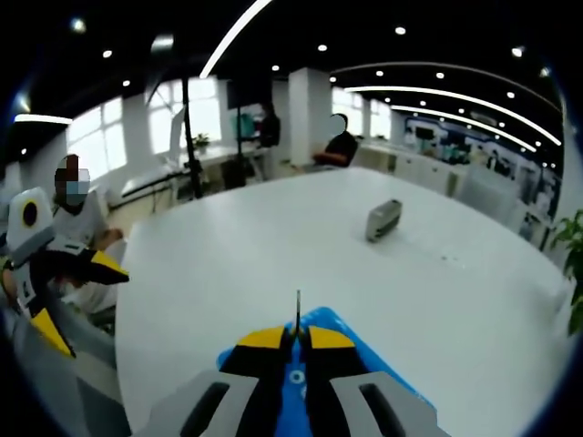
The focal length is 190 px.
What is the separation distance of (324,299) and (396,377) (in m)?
0.160

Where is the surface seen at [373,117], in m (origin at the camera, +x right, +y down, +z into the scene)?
(2.602, -3.763, 5.066)

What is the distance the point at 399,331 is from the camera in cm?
20.3

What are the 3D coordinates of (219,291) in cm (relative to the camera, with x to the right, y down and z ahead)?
(-11.3, 8.9, 27.3)

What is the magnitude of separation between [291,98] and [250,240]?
4207mm

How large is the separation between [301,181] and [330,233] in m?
0.417

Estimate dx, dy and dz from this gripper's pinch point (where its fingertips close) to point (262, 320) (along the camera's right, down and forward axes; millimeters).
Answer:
(-44, 52, 106)

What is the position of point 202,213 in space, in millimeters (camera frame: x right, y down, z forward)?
(-269, -60, 526)

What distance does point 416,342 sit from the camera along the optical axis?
0.600ft

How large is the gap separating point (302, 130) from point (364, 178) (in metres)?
3.334

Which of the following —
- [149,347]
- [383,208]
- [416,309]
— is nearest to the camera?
[149,347]

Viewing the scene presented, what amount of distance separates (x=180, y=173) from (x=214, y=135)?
11.988 ft

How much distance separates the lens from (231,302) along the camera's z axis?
10.09 inches

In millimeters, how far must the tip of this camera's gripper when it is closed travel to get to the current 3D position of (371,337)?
139

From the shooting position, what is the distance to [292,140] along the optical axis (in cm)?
396.3

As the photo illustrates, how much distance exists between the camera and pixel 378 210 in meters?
0.364

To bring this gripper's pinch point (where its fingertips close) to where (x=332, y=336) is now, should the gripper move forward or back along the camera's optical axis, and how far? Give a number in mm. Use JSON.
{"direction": "back", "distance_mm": 34}

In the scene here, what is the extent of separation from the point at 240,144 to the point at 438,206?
5.425 feet

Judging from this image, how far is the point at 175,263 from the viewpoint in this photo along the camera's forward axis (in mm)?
327

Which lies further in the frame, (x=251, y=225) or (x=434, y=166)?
(x=434, y=166)

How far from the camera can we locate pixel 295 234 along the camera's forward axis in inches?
16.41

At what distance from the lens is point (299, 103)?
3.349 meters

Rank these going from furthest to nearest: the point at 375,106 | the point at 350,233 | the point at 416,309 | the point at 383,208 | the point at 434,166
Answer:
the point at 375,106
the point at 434,166
the point at 350,233
the point at 383,208
the point at 416,309

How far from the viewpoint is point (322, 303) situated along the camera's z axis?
25.7 centimetres

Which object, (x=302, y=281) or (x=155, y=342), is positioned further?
(x=302, y=281)

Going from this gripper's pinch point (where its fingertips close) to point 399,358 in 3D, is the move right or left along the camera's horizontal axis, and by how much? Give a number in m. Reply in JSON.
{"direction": "right", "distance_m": 0.123}

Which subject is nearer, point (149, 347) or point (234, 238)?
point (149, 347)
